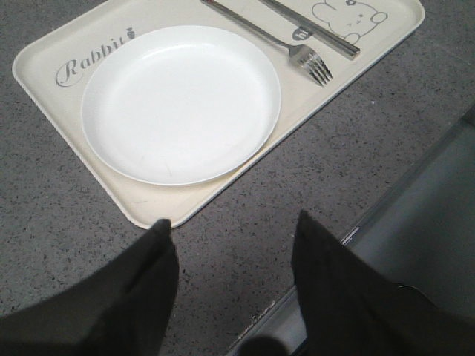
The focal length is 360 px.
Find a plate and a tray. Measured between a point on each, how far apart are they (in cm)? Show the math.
Plate: at (180, 105), depth: about 35.2 cm
Tray: at (53, 70), depth: about 38.3 cm
Difference across the image: about 14.3 cm
Depth difference = 38.3 - 35.2 = 3.1 cm
Distance = sqrt(difference across the image^2 + depth difference^2) = sqrt(14.3^2 + 3.1^2) = 14.6 cm
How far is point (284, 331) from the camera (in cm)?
25.8
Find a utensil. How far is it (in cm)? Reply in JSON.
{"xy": [304, 57], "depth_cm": 35.6}
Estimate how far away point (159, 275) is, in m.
0.097
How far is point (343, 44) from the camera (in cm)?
38.0
